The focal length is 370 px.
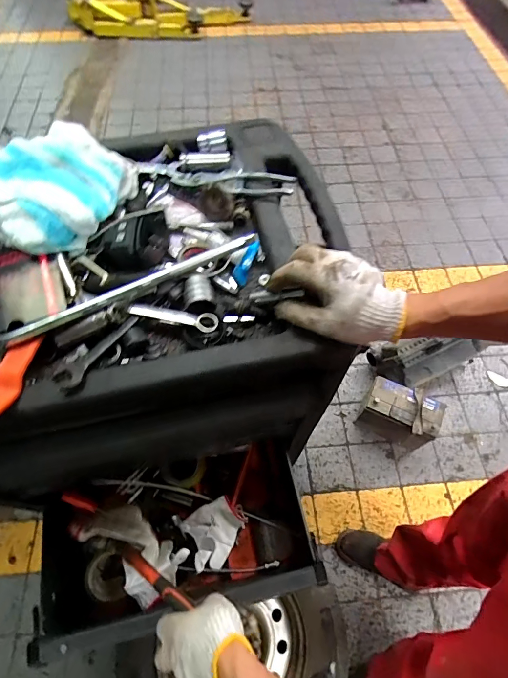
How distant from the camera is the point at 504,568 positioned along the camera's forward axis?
58.2 cm

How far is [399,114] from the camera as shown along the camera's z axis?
2358mm

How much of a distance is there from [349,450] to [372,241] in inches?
39.98

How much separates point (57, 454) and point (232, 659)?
29.8cm

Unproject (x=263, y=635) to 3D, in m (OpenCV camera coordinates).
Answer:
(0.025, 0.786, 0.990)

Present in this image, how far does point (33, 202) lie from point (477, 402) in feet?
5.080

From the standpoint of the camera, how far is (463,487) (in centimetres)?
127.6

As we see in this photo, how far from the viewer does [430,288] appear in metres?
1.705

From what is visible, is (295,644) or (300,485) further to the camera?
(300,485)

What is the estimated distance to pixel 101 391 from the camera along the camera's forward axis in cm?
42.6

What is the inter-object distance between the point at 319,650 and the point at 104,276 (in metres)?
1.059

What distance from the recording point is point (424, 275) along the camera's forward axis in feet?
5.632

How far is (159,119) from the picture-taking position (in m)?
2.292

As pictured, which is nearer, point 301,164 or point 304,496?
point 301,164

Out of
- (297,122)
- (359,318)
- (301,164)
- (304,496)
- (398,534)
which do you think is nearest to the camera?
(359,318)

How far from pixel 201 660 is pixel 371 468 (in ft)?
3.343

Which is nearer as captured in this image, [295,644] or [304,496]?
[295,644]

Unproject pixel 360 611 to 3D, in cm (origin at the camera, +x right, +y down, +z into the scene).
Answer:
(32.2, 82.0, 112.4)

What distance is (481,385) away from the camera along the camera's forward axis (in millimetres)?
1457

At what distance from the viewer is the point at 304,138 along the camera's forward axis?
7.287ft

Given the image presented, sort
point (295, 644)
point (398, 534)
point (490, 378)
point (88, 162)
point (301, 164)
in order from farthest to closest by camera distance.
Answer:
1. point (490, 378)
2. point (398, 534)
3. point (295, 644)
4. point (301, 164)
5. point (88, 162)

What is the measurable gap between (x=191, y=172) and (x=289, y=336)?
0.339 meters

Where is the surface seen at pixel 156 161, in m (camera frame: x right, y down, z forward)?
(-0.167, -0.302, 0.636)
